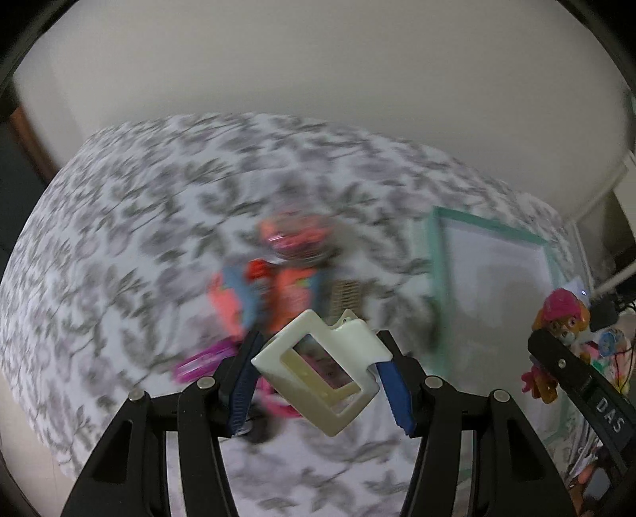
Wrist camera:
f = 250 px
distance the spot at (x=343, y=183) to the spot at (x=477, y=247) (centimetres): 19.2
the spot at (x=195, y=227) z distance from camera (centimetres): 26.0
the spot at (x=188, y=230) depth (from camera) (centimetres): 25.9
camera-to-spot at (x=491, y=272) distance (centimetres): 25.1
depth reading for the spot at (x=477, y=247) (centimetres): 26.4
